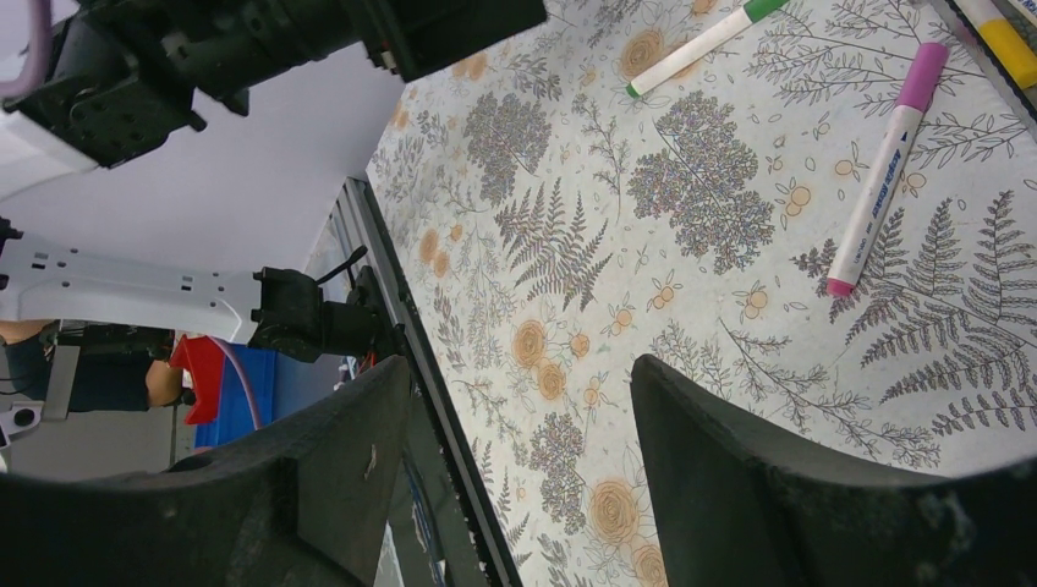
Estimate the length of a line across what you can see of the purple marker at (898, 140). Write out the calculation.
True size ≈ 12.4 cm
Opposite edges: (836, 295), (937, 43)
Apparent size = sqrt((937 - 836)^2 + (295 - 43)^2) = 271 px
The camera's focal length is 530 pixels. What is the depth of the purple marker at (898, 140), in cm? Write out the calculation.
Depth = focal length * true size / apparent size = 530 * 12.4 / 271 = 24.3 cm
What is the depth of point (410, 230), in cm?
63.5
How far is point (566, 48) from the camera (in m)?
0.463
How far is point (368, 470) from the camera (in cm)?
10.7
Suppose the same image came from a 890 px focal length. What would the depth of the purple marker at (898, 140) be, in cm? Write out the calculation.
Depth = focal length * true size / apparent size = 890 * 12.4 / 271 = 40.7 cm
